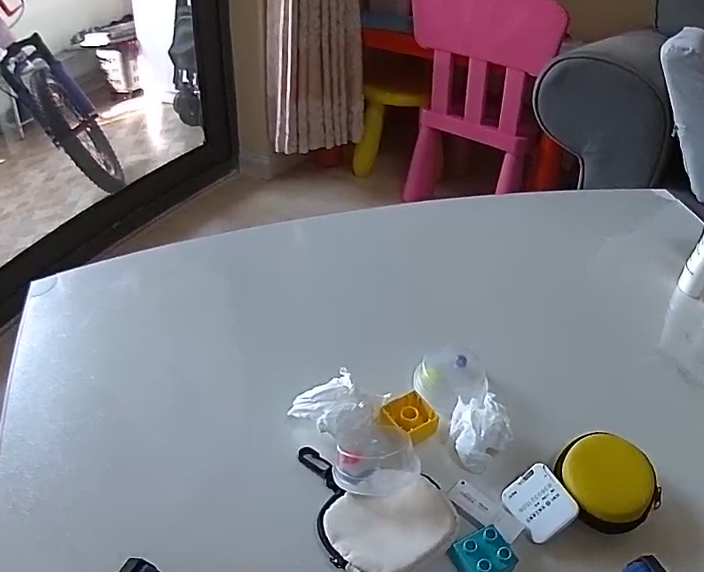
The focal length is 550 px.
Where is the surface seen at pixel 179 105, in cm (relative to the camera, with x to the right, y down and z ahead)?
(-62.8, -68.6, 187.1)

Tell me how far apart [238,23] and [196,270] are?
3.797 feet

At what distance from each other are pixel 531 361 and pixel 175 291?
354mm

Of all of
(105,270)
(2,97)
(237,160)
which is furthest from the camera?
(237,160)

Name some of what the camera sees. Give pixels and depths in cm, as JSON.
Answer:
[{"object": "crumpled tissue", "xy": [479, 427], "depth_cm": 36.6}, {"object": "worktop", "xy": [228, 364], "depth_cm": 45.8}]

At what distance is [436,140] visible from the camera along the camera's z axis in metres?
1.42

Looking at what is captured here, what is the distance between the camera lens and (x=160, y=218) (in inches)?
60.20

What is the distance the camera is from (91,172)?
1.41m

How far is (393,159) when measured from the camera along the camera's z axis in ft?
5.77

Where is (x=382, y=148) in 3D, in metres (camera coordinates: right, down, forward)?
(0.094, -0.457, 1.758)

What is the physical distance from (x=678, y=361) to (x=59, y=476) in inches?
22.38

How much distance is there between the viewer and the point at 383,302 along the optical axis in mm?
519

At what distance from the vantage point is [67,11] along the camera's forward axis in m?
1.37

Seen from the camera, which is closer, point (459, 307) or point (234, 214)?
point (459, 307)

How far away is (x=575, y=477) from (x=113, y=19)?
1.90 metres

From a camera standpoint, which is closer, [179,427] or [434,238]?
[179,427]

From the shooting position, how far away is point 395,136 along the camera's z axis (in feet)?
5.70

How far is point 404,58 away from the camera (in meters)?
1.59
